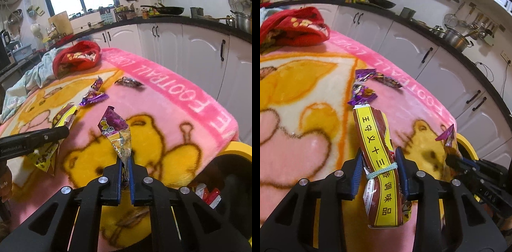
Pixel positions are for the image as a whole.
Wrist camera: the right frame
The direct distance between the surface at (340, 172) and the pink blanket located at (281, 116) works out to 12 cm.
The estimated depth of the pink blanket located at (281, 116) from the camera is 11 cm.
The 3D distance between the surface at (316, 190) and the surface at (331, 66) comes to 23 cm.
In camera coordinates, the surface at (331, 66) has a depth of 21 cm.
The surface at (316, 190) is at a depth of 6 cm.
